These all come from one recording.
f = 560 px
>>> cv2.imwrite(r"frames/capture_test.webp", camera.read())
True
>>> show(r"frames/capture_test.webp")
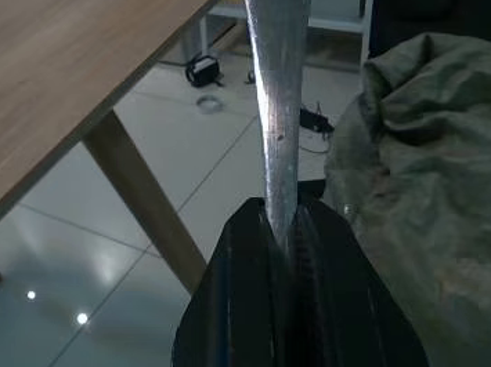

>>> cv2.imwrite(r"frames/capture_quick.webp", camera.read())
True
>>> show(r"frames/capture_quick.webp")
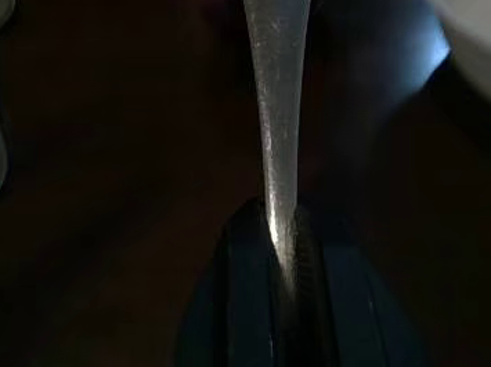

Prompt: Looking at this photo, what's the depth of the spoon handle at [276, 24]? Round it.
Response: 11 centimeters

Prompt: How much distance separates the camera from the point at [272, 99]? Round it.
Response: 11 centimeters

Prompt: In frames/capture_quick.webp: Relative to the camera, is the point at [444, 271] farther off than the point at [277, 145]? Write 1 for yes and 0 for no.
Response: 1

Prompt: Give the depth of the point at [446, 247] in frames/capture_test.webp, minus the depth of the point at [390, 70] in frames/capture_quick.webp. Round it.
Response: 42 centimeters

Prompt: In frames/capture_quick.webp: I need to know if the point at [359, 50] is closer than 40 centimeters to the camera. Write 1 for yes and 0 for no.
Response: 1

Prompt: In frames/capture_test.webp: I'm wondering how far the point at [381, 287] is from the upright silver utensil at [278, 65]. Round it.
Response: 4 centimeters

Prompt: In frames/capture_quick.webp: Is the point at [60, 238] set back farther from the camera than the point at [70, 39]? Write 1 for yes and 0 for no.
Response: 0

